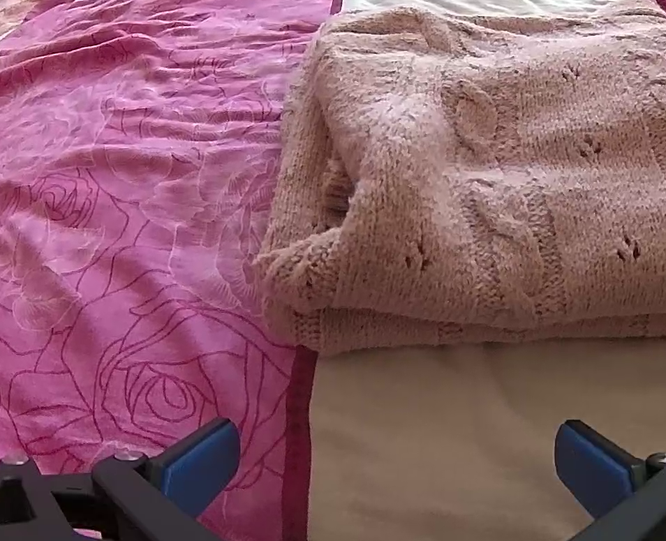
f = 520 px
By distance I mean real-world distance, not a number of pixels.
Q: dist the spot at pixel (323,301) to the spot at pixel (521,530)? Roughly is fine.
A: 10cm
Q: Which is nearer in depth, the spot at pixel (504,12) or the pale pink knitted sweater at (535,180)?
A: the pale pink knitted sweater at (535,180)
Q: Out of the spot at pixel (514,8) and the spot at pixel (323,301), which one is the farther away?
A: the spot at pixel (514,8)
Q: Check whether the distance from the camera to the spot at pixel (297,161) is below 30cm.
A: yes
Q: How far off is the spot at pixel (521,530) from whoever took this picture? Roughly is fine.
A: 14cm
